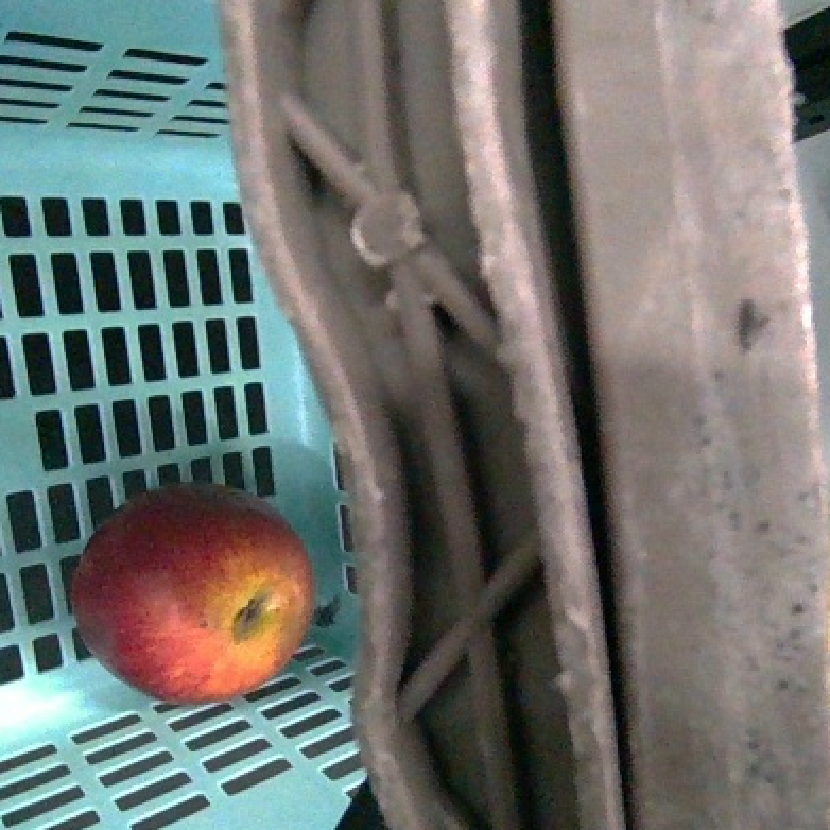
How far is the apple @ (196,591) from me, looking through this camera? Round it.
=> About 25 cm.
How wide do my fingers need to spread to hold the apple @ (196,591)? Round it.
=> It's about 7 cm across.
